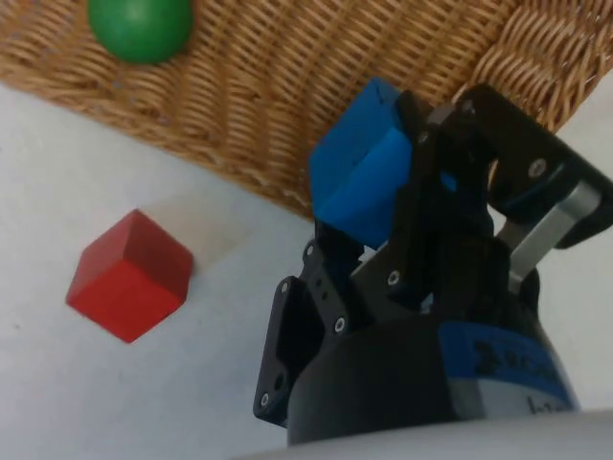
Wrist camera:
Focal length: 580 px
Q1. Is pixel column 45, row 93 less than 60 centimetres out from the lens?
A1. yes

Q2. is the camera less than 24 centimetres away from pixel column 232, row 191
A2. no

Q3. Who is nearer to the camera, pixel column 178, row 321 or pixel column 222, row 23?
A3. pixel column 222, row 23

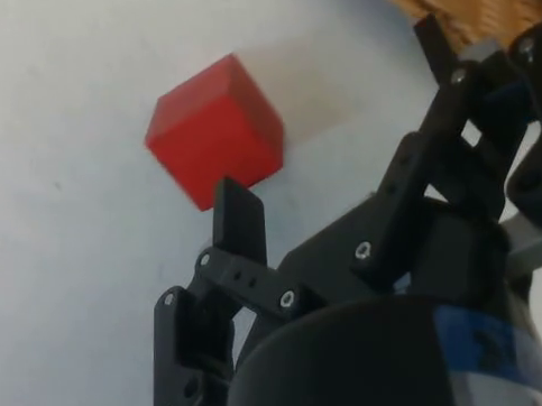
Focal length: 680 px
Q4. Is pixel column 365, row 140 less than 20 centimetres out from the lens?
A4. no

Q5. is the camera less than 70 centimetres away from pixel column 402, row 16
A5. yes

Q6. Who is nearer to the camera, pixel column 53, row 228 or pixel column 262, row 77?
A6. pixel column 262, row 77

